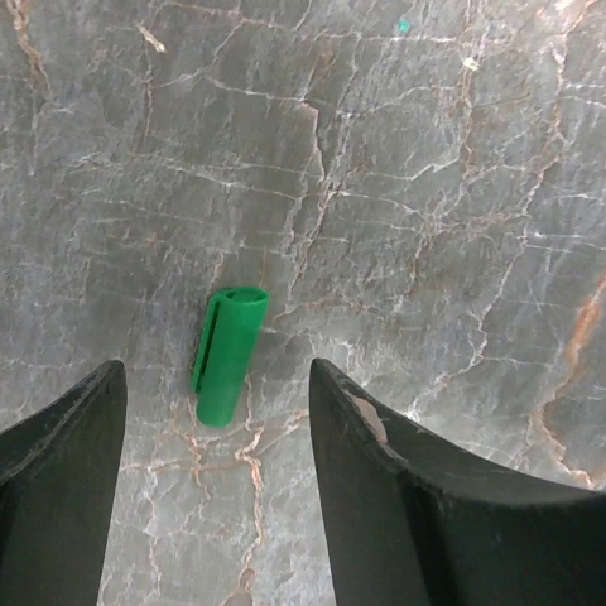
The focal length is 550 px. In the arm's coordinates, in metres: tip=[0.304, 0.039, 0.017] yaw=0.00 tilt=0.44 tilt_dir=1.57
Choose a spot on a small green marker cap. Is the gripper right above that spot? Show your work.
Small green marker cap: pixel (235, 308)
Going straight down, the gripper lands at: (216, 373)
Gap right in the image ≈ 0.005 m
Gap up in the image ≈ 0.021 m
Image right, in the arm's axes = (cos(yaw), sin(yaw)) = (cos(0.00), sin(0.00)) = (1.000, 0.000)
Image up, in the arm's axes = (-sin(yaw), cos(yaw)) = (0.000, 1.000)
Move = gap right * image right + gap up * image up = 0.005 * (1.000, 0.000) + 0.021 * (0.000, 1.000) = (0.005, 0.021) m
New position = tip + move = (0.304, 0.039) + (0.005, 0.021) = (0.309, 0.060) m
Length of the move = sqrt(0.005^2 + 0.021^2) = 0.022 m
Lined up (within 0.02 m)? 0.022 >= 0.02, so no
